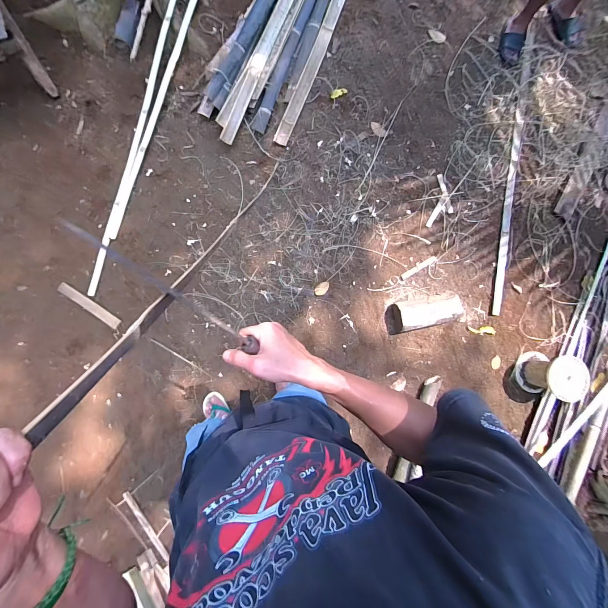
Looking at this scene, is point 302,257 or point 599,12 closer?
point 302,257

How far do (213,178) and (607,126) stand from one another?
2.099m

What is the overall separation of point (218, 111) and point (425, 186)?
3.503 feet

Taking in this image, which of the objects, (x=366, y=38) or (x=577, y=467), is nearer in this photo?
(x=577, y=467)

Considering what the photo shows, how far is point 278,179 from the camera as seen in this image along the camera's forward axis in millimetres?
1515

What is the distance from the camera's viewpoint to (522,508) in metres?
0.215

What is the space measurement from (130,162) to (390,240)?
130.5cm

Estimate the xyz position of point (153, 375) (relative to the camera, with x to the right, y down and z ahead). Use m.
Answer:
(-0.680, 0.324, 1.436)

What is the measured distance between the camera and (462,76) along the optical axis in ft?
5.266

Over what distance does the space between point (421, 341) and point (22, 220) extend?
6.419 ft

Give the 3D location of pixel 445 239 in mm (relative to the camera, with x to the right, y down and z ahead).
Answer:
(711, -322, 1563)

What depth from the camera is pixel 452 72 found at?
1612 mm

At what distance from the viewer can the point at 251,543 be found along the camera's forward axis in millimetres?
304

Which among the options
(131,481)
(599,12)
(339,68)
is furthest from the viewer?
(599,12)

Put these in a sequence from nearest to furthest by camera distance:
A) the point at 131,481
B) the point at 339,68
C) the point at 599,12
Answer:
1. the point at 131,481
2. the point at 339,68
3. the point at 599,12

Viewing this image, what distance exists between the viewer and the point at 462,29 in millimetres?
1623

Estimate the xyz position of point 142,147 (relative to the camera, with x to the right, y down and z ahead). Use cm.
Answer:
(-76.7, -74.6, 149.3)

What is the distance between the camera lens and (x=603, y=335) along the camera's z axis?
4.842ft

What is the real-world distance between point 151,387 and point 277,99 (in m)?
1.483

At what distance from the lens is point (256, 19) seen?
146.2 centimetres

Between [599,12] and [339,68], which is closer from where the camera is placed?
[339,68]

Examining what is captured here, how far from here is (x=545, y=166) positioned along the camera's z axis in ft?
5.288

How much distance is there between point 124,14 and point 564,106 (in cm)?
230.0
